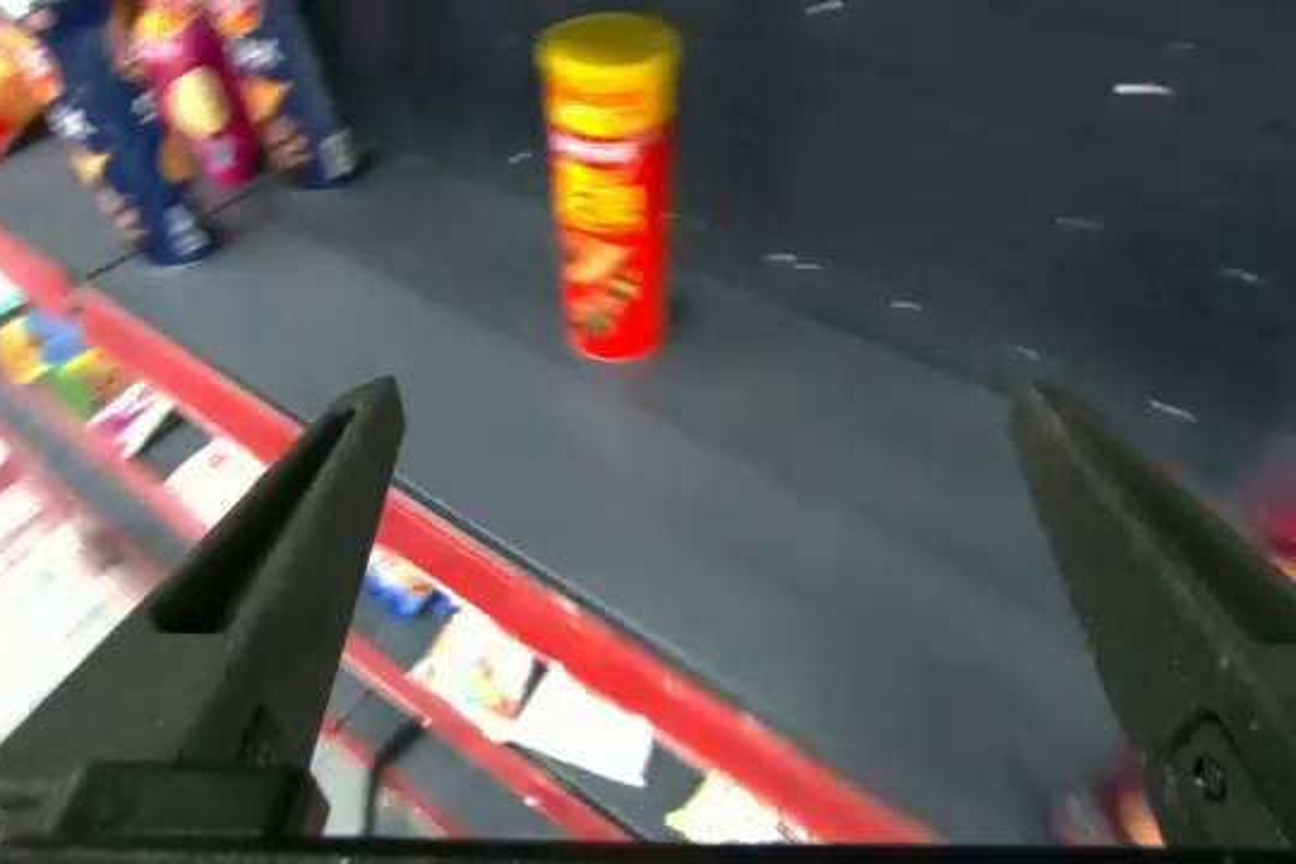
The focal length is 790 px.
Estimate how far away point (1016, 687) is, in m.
0.403
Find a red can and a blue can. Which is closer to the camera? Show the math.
Red can: pixel (608, 56), depth: about 40.9 cm
Blue can: pixel (133, 166), depth: about 55.7 cm
Compare the depths: 40.9 < 55.7
Closer to the camera: red can
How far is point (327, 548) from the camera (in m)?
0.095
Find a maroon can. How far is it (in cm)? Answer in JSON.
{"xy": [176, 49], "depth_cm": 66.8}
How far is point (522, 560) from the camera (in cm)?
44.8
